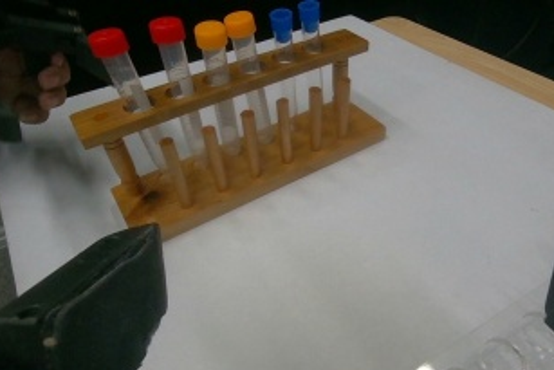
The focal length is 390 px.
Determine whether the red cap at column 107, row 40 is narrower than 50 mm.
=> Yes.
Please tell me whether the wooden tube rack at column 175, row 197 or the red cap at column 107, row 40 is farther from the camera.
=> My answer is the wooden tube rack.
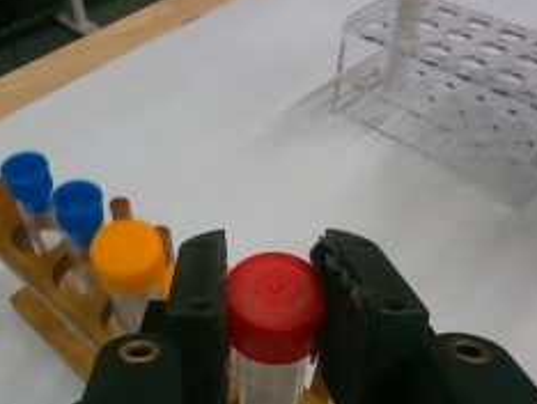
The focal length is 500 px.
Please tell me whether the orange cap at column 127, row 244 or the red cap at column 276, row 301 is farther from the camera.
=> My answer is the orange cap.
